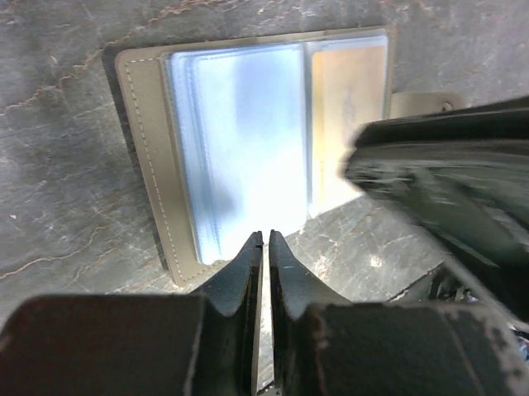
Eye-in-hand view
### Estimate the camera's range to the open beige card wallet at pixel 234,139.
Roughly 0.143 metres

